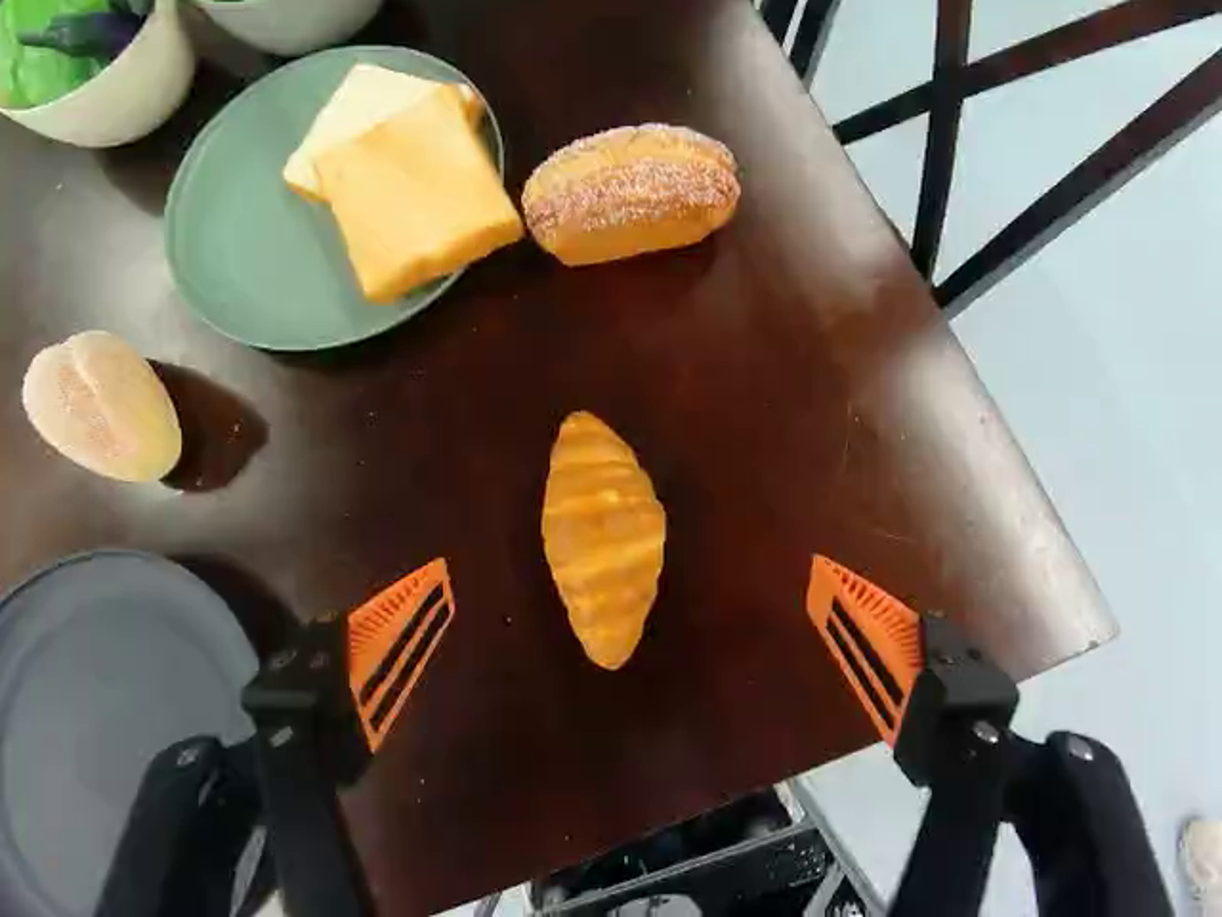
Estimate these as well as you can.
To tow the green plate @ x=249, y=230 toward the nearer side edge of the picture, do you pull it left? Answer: Yes
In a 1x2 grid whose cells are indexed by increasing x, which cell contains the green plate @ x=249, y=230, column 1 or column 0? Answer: Column 0
